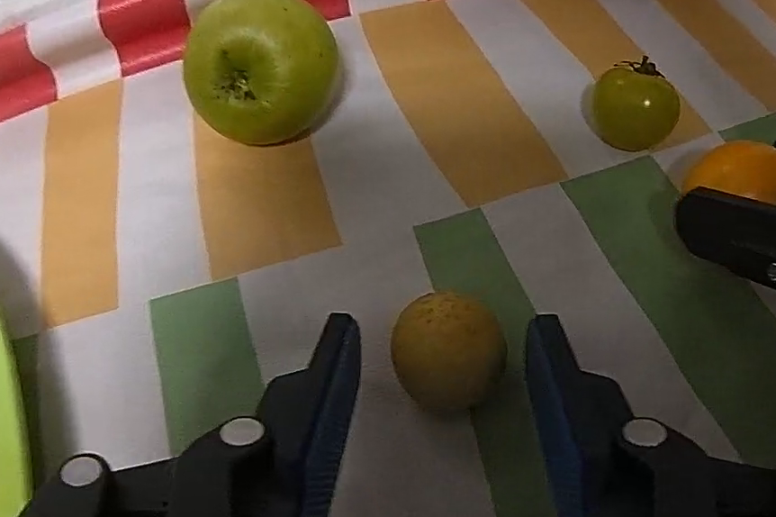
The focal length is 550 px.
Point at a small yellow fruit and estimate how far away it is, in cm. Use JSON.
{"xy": [446, 342], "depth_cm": 11.3}
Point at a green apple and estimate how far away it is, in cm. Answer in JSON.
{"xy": [260, 54], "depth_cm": 14.7}
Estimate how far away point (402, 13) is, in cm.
22.3
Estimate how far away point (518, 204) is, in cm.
16.2
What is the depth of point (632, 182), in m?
0.169
